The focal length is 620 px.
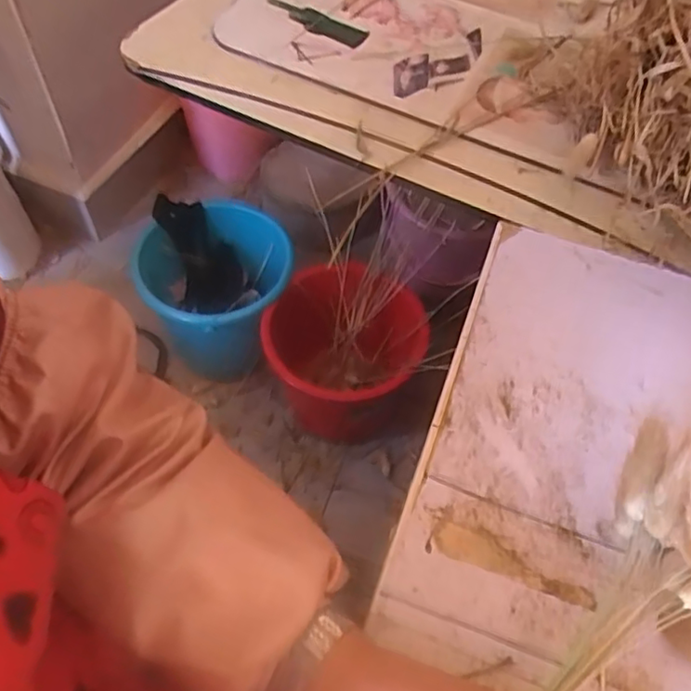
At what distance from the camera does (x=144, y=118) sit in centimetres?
111.2

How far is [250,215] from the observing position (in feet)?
2.897

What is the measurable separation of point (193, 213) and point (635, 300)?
0.651m

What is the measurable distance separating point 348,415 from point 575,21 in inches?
23.63

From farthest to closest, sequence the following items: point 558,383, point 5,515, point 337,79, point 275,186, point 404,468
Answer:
1. point 275,186
2. point 404,468
3. point 337,79
4. point 558,383
5. point 5,515

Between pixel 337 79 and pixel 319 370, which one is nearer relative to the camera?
pixel 337 79

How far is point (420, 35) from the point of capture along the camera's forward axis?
0.689 metres

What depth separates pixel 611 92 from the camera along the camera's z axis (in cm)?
52.2

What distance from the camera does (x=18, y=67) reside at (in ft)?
2.768

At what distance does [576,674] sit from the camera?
264mm

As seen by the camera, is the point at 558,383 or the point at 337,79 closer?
the point at 558,383

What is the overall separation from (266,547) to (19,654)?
112 millimetres

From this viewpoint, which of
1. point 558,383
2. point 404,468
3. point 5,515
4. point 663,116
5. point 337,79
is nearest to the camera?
point 5,515

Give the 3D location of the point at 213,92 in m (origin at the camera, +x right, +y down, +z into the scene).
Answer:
(-0.137, -0.261, 0.636)

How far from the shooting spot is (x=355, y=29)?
2.277 ft

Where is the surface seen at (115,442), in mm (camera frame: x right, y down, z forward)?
(-106, 45, 285)

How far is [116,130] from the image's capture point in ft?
3.684

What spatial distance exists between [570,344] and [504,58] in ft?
1.344

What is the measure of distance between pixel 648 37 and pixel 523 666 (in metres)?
0.425

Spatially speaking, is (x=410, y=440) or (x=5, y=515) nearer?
(x=5, y=515)

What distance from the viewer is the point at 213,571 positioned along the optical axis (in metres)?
0.274

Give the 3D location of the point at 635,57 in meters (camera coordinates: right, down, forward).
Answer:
(0.223, -0.222, 0.474)

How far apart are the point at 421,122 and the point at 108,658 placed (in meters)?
0.537
